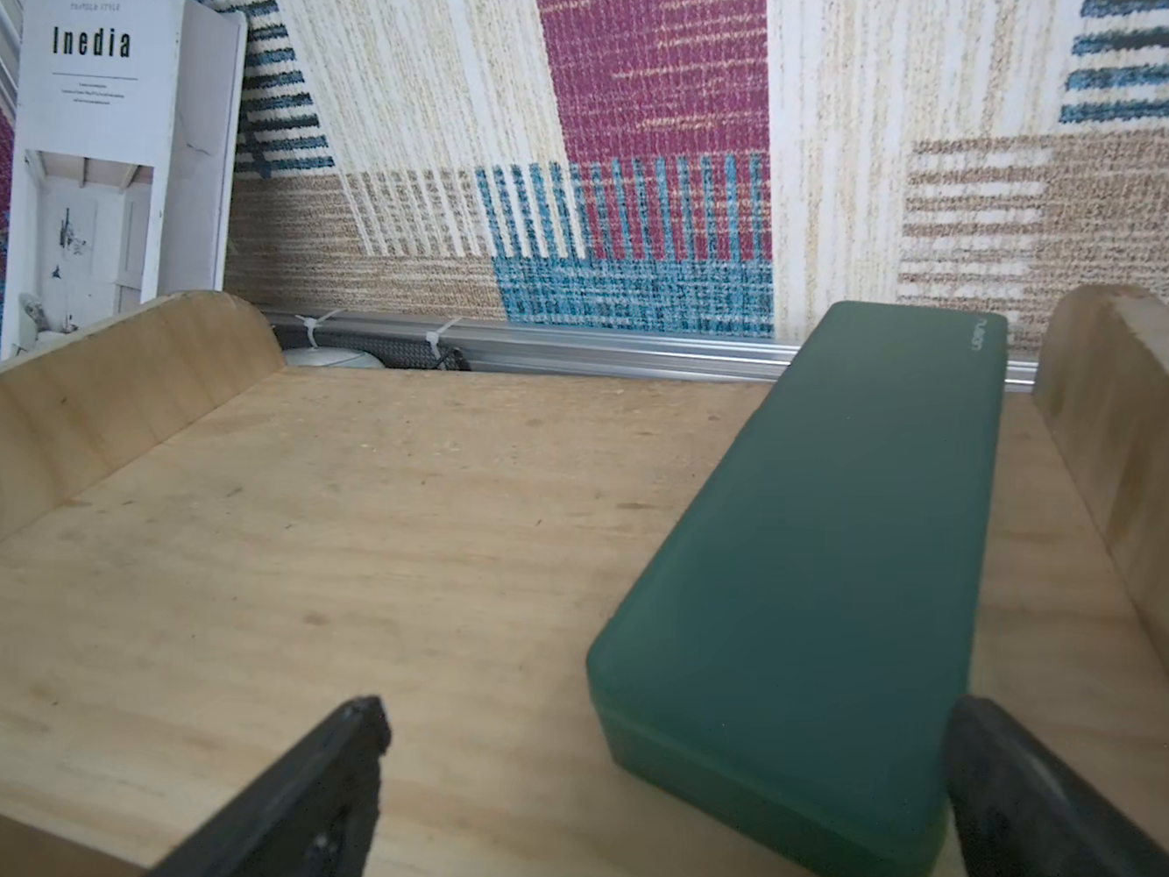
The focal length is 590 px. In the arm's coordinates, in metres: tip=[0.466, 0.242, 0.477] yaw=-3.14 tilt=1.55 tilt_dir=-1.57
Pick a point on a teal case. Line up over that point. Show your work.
Teal case: at (781, 652)
Going straight down, the gripper lands at: (686, 873)
Offset right in the image ≈ 0.022 m
Offset up in the image ≈ 0.027 m
Image right, in the arm's axes = (cos(yaw), sin(yaw)) = (cos(-3.14), sin(-3.14)) = (-1.000, -0.002)
Image up, in the arm's axes = (-sin(yaw), cos(yaw)) = (0.002, -1.000)
Move = offset right × image right + offset up × image up = 0.022 × (-1.000, -0.002) + 0.027 × (0.002, -1.000) = (-0.022, -0.027) m
New position = tip + move = (0.466, 0.242) + (-0.022, -0.027) = (0.444, 0.215) m
Length of the move = √((-0.022)² + (-0.027)²) = 0.035 m
Lined up before the move (within 0.02 m)? 0.035 ≥ 0.02, so no
